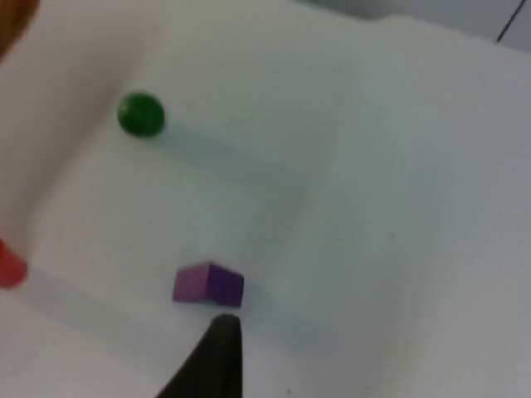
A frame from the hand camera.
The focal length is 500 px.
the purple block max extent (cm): 6
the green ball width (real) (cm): 4
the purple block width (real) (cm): 3
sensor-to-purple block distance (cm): 41
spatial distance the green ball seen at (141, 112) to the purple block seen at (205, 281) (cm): 17
